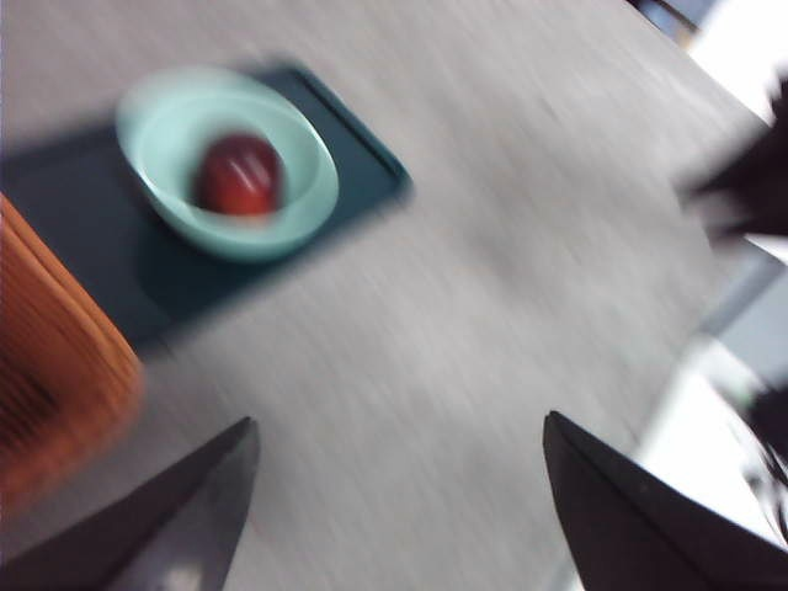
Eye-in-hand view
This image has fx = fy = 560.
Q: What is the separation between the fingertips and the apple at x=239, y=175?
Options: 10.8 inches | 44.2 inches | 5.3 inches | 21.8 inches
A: 10.8 inches
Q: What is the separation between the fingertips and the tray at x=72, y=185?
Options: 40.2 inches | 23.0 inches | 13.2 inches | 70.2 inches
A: 13.2 inches
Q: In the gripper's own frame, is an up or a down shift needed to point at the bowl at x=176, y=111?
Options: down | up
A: up
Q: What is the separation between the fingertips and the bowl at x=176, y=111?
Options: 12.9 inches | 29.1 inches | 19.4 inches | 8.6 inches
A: 12.9 inches
